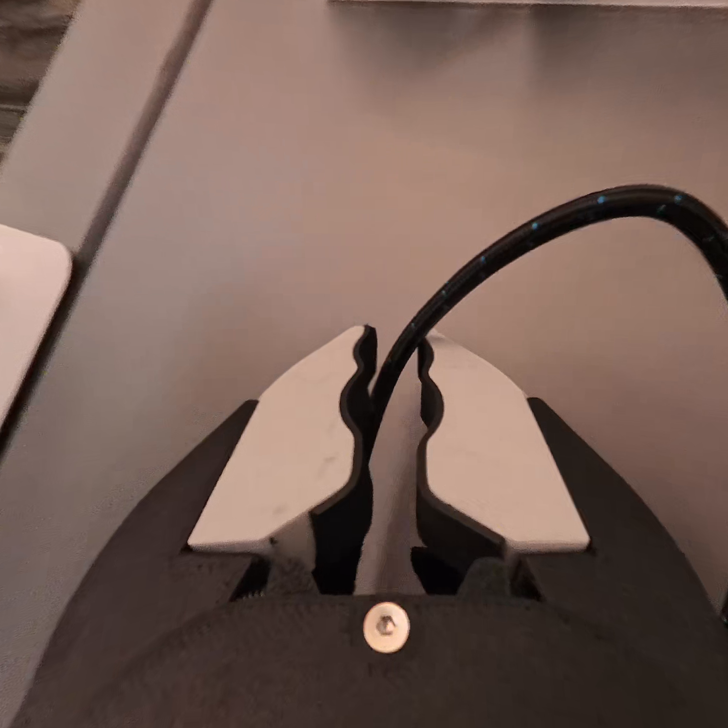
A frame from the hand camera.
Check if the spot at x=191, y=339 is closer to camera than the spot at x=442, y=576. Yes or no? No.
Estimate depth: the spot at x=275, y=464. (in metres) Around 0.079 meters.
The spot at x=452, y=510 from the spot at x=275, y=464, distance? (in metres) Around 0.036 meters.
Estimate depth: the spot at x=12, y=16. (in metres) Around 2.301 meters.
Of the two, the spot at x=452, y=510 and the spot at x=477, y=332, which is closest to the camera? The spot at x=452, y=510.
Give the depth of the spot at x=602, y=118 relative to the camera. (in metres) Around 0.159 meters.
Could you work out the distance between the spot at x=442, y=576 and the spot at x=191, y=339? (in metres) Around 0.181 meters.
